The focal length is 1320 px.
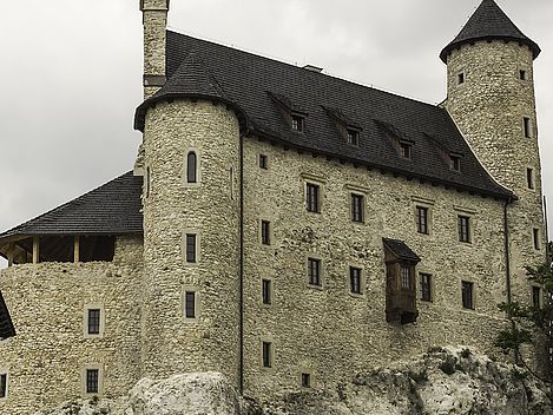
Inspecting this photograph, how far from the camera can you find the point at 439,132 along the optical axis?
59.2 metres

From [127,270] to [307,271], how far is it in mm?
6711

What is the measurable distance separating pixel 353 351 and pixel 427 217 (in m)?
7.68

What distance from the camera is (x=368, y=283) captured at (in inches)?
2014

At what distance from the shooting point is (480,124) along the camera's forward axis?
59.3 metres

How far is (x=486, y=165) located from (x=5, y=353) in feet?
75.1

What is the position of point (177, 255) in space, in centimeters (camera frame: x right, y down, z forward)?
(-341, 164, 4542)

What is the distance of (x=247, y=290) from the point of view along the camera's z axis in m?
47.2

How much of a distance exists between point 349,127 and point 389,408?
40.4 feet

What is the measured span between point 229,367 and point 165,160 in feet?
25.1

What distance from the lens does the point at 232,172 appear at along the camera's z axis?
47667 mm

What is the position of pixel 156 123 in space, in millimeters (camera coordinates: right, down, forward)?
(-4314, -3025, 47370)

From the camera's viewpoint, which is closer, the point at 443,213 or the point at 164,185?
the point at 164,185

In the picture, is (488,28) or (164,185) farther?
(488,28)

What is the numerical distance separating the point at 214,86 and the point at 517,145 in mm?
16597

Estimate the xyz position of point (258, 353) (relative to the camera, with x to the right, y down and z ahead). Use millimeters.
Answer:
(-625, 5163, 46762)

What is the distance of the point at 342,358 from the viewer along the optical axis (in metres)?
49.3

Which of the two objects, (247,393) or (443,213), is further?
(443,213)

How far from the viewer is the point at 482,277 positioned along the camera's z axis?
54725 millimetres

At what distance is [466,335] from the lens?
53393mm

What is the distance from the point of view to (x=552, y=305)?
54.5 metres
